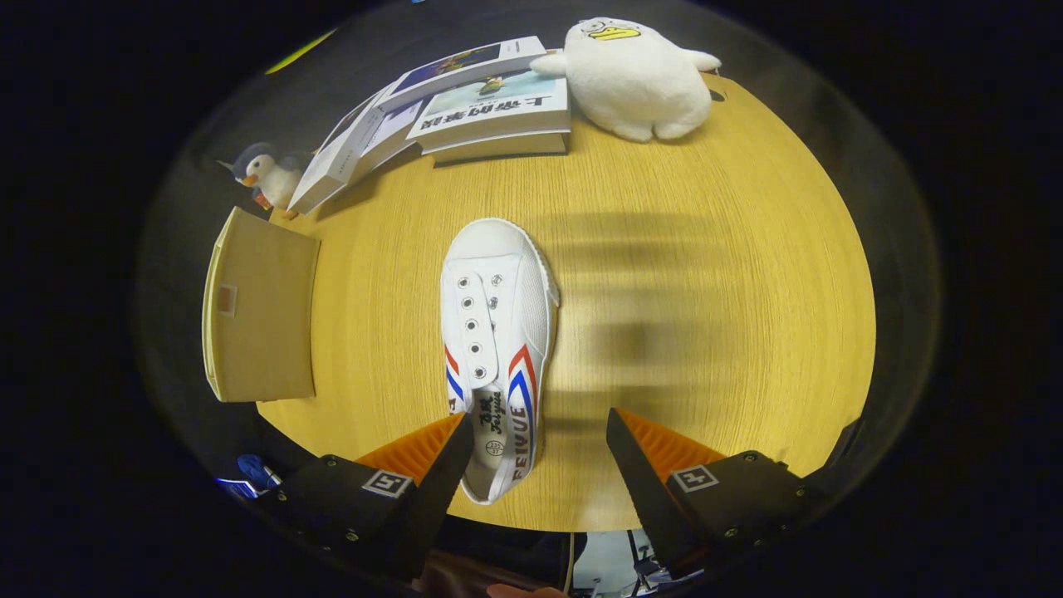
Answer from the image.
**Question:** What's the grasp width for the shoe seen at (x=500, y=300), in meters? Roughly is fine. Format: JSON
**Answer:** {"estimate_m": 0.07}

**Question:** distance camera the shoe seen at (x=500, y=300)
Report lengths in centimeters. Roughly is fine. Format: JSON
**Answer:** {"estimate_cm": 18}

